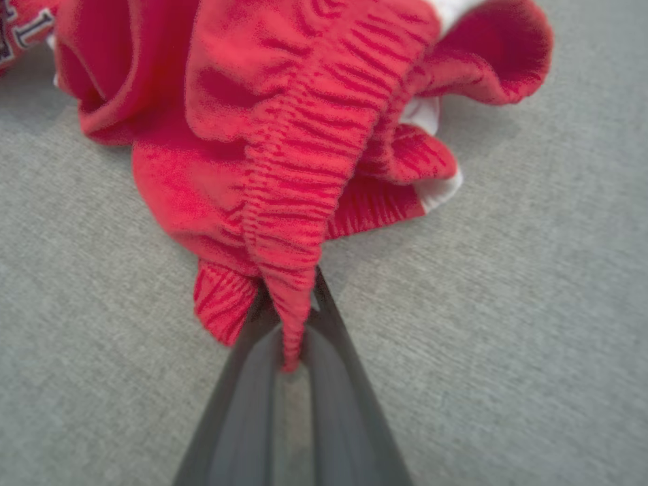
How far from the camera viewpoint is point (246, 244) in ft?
0.24

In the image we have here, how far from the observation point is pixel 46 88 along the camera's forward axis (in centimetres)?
13.2

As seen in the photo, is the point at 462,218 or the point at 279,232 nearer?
the point at 279,232

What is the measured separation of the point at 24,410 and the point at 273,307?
0.08 metres

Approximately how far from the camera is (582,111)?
0.476 ft

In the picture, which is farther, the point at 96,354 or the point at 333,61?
the point at 96,354

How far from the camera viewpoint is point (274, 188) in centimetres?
6.7

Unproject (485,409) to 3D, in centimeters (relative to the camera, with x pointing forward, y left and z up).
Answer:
(9.2, -4.2, -4.3)

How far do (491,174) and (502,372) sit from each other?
6.6cm

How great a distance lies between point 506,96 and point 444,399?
0.09m

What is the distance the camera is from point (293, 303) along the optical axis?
0.245 ft

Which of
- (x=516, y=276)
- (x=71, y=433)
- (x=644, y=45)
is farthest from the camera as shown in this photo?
(x=644, y=45)

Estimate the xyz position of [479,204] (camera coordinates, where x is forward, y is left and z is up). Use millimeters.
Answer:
(119, -51, 13)

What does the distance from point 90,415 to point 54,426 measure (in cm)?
1.1

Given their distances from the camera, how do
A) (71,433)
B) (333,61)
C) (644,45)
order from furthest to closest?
(644,45), (71,433), (333,61)

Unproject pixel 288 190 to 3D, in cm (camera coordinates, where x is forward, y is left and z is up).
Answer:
(6.7, 0.7, 1.1)

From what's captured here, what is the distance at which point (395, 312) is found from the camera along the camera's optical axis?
0.333ft

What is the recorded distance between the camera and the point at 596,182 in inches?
5.03

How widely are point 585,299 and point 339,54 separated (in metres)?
0.10

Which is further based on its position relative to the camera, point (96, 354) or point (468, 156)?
point (468, 156)

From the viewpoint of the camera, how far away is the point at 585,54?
0.550 ft

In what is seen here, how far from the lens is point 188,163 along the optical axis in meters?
0.09
